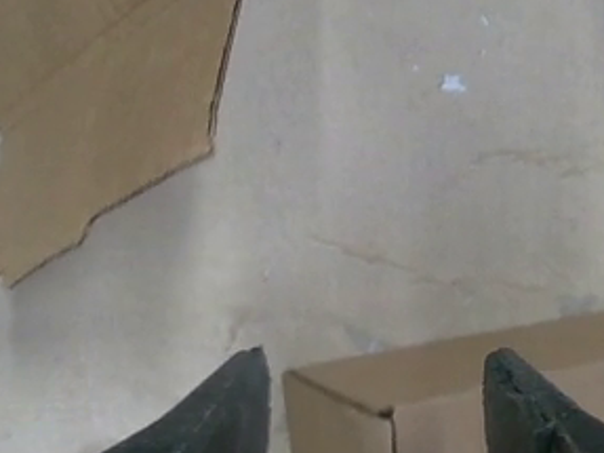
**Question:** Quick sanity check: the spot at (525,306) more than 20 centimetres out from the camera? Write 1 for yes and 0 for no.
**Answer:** 1

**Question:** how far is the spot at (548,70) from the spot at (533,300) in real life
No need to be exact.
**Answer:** 7 centimetres

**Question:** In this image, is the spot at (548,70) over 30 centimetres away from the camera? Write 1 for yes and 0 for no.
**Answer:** 0

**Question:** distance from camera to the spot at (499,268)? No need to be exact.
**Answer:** 25 centimetres, roughly.

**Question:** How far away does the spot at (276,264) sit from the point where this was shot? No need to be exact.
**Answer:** It's 23 centimetres away.

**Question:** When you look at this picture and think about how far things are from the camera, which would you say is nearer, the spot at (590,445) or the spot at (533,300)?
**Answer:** I'd say the spot at (590,445).

